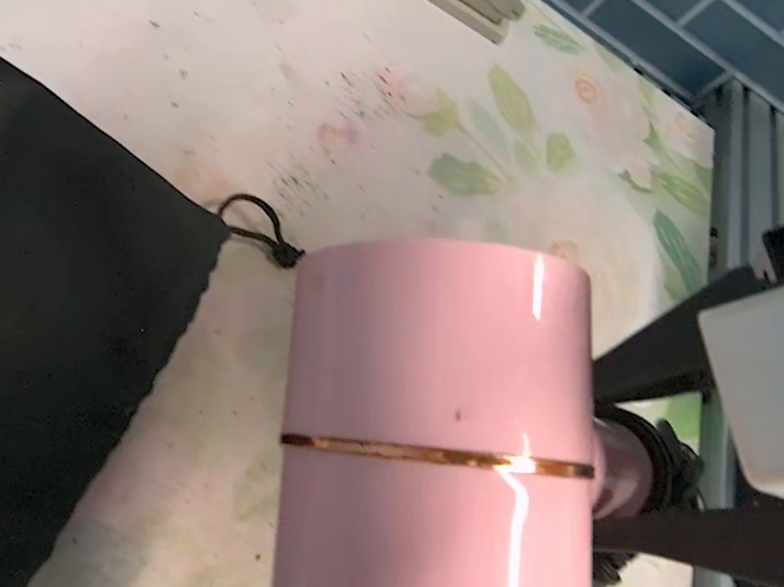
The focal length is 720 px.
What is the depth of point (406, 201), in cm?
40.3
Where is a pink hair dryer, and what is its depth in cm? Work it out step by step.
Pixel: (452, 470)
Edges: (278, 527), (590, 551)
Size in the image = √((590 − 278)² + (551 − 527)²) = 313 px
True size ≈ 6.5 cm
Depth = focal length × true size ÷ size in the image = 720 × 6.5 ÷ 313 = 15.0 cm
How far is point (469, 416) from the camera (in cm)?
14.2
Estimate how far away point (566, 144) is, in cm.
49.1
